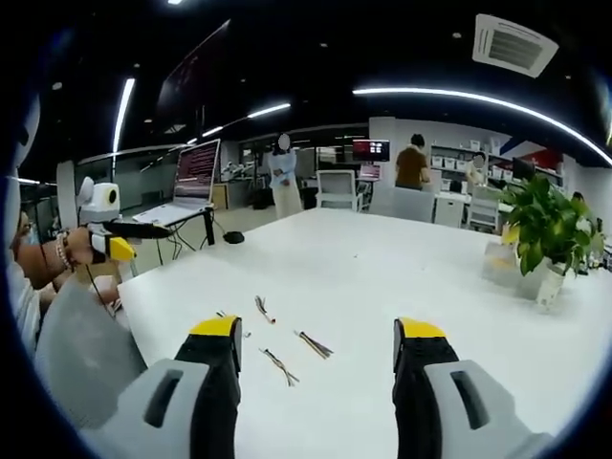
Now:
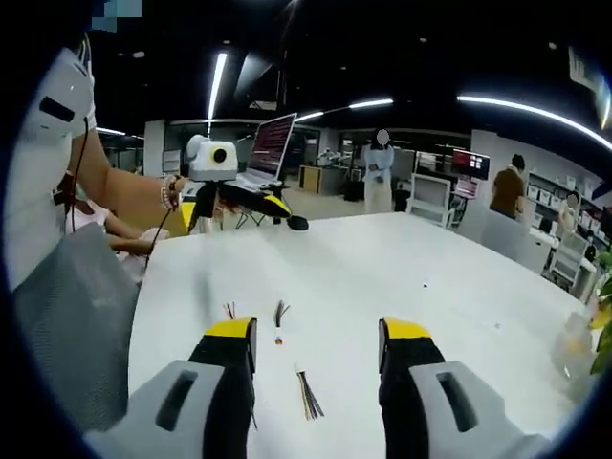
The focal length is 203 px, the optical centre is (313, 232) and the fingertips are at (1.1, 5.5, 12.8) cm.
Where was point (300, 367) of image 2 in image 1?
[299, 330]
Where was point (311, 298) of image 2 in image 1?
[277, 289]
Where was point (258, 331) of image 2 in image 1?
[243, 330]
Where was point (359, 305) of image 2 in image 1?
[314, 284]
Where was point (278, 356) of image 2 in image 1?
[275, 332]
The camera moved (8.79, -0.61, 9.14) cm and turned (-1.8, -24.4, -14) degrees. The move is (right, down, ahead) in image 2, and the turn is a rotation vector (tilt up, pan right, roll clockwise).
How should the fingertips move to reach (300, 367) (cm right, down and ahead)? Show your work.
Match in image 1: (299, 330)
Lens distortion: significant, but it mostly cancels in the depth
With the camera's turn undone = (299, 330) rotated by (1.8, 24.4, 14) degrees = (363, 330)
Parallax in x = 363 − 300 = 63 px
Pixels from centre = 363 − 313 = 50 px
Depth = (focal length × move right − pixels from centre × move ahead) ÷ parallax = (203 × 8.79 − 50 × 9.14) ÷ 63 = (1784.37 − 457) ÷ 63 = 1327.37 ÷ 63 = 21.1 cm
Right of the camera ≈ -1.6 cm
Down from the camera ≈ 16.8 cm
Offset = (right, down, depth) − fingertips = (-1.6, 16.8, 21.1) − (1.1, 5.5, 12.8) = (-2.7, 11.3, 8.3) cm
Is that point where the fingertips would close? no
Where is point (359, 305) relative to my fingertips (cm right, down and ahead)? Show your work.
Match in image 1: (314, 284)
Lens distortion: too large to triangulate
Depth by eye ≈ 34.8 cm
Right of the camera ≈ 8.4 cm
Down from the camera ≈ 13.4 cm
Offset = (right, down, depth) − fingertips = (8.4, 13.4, 34.8) − (1.1, 5.5, 12.8) = (7.3, 7.9, 22.0) cm
Is that point where the fingertips would close? no
